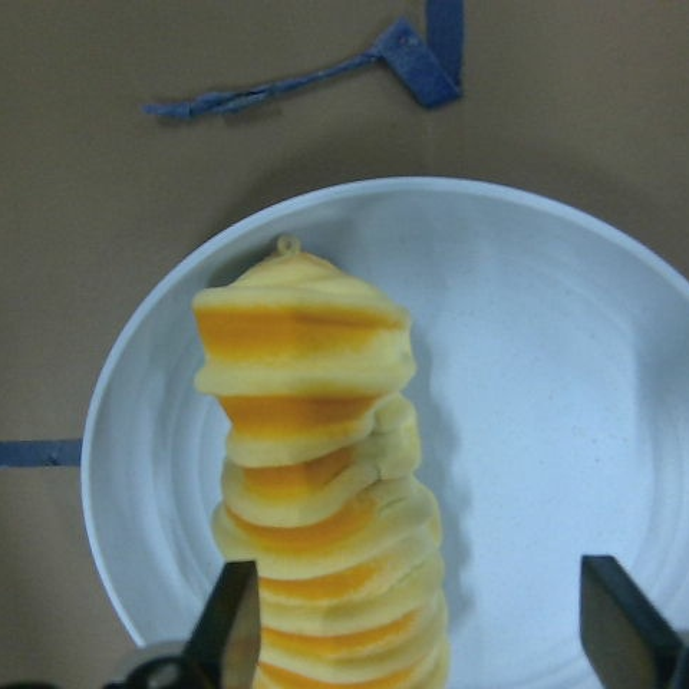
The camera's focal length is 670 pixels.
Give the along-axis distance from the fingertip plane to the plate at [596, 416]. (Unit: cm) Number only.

4.2

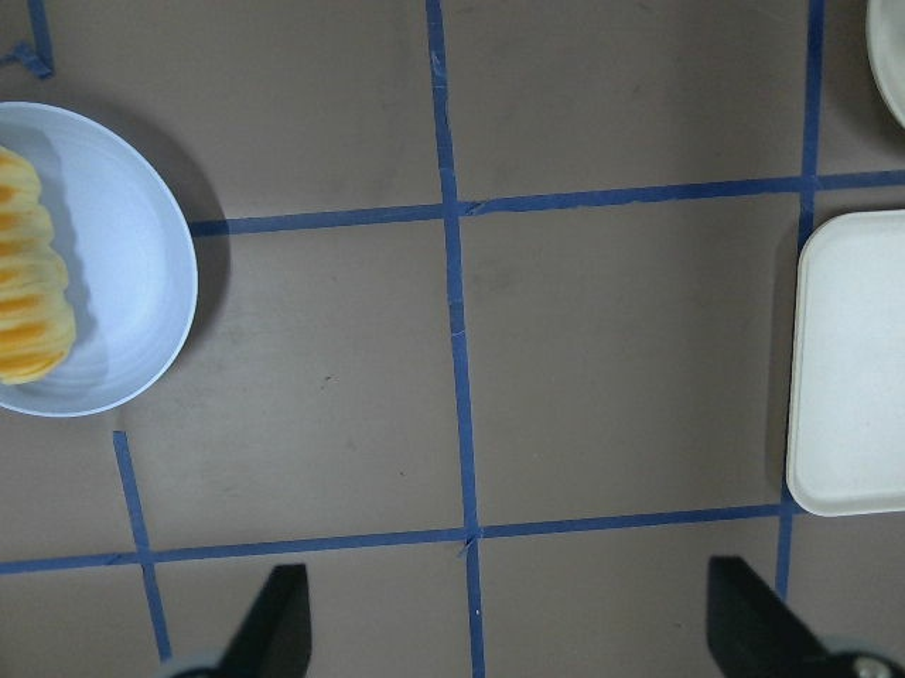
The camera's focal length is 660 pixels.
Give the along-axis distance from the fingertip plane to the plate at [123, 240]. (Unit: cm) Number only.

27.7

